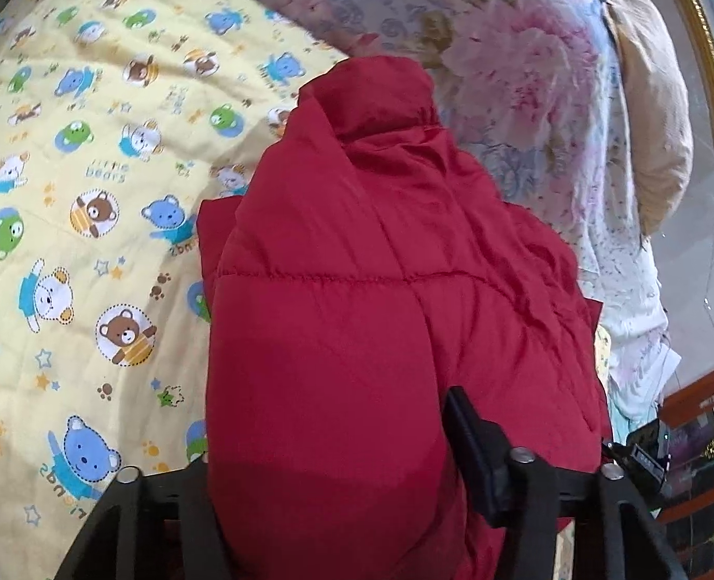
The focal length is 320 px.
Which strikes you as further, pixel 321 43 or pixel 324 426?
pixel 321 43

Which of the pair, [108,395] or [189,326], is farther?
[189,326]

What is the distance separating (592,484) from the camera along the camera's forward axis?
2.29 inches

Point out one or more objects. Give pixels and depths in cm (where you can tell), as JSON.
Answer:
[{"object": "yellow bear-print sheet", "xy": [80, 216]}, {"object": "red puffy jacket", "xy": [365, 242]}, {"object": "bunched floral quilt", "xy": [521, 87], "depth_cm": 29.4}, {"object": "beige pillow", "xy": [651, 113]}]

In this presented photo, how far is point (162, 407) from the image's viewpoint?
123 millimetres

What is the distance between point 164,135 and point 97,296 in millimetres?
121

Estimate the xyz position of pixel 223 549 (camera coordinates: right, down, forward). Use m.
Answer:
(-0.029, 0.054, 0.046)

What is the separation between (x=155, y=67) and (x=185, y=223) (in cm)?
14.3

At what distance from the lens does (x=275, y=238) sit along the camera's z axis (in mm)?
105

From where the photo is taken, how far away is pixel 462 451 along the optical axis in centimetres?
8.7

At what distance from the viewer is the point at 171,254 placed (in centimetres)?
16.0

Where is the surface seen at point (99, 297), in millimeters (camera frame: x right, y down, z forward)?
(-130, 2, 122)

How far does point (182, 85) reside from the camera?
0.182 meters

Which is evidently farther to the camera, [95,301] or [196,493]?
[95,301]

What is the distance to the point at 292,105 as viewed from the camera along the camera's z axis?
0.238 metres

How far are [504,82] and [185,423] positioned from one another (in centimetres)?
44.0

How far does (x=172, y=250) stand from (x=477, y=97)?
361 millimetres

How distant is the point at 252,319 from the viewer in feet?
0.300
